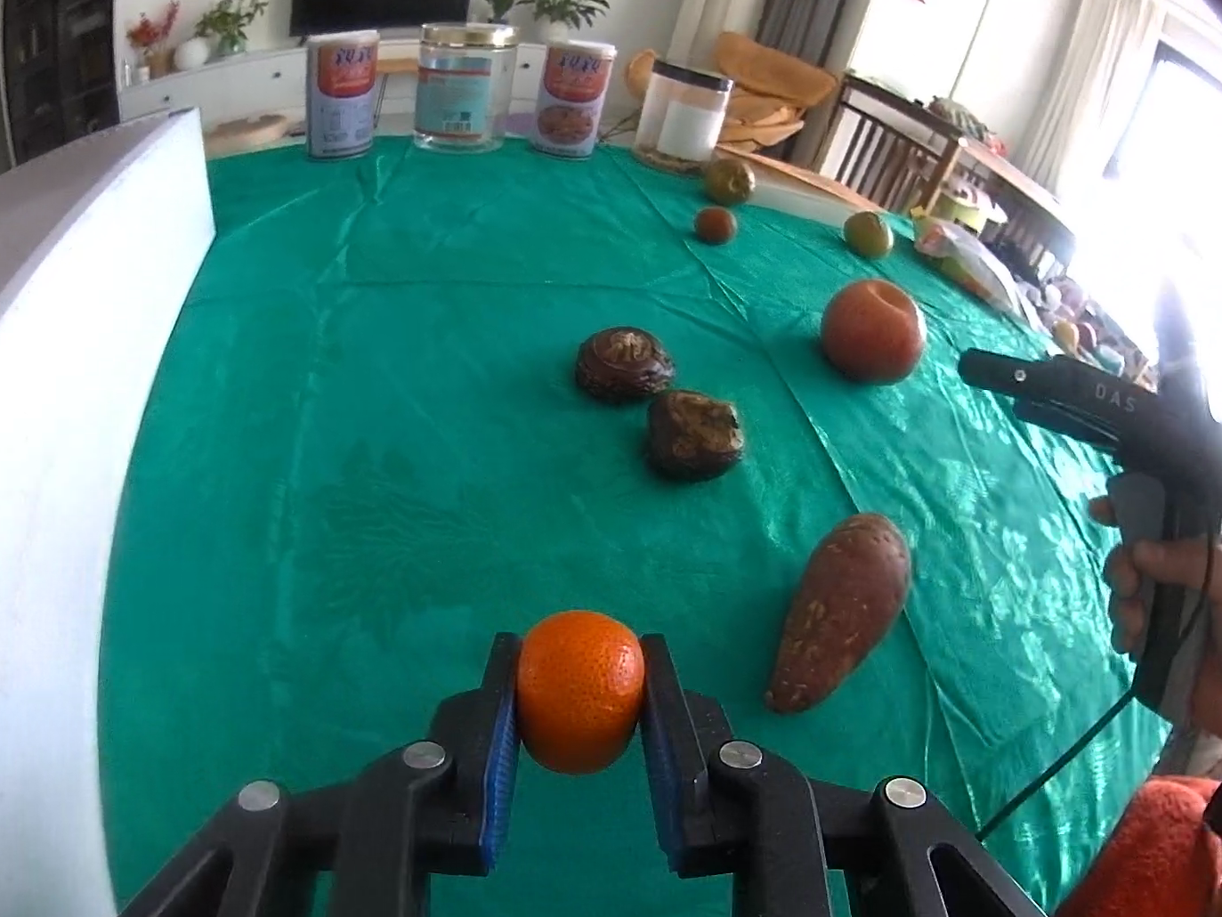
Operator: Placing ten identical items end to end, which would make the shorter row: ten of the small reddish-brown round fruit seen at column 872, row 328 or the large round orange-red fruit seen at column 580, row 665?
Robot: The large round orange-red fruit.
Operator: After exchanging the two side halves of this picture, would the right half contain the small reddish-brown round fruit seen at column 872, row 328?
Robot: No.
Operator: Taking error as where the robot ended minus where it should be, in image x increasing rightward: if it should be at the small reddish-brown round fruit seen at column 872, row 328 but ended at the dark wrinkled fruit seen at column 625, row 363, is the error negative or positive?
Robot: Negative.
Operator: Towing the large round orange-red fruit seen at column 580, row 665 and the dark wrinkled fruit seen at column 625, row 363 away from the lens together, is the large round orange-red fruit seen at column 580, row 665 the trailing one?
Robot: Yes.
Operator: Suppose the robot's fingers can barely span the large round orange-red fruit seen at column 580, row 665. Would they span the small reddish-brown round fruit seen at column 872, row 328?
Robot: No.
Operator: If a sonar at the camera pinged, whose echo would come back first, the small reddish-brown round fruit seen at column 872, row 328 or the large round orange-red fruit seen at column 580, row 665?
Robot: The large round orange-red fruit.
